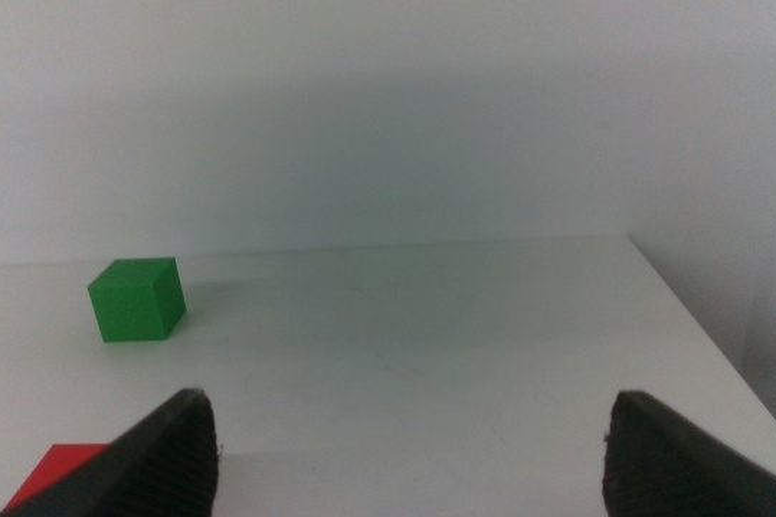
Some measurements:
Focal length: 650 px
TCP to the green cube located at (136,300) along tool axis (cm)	36.3
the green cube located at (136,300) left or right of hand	left
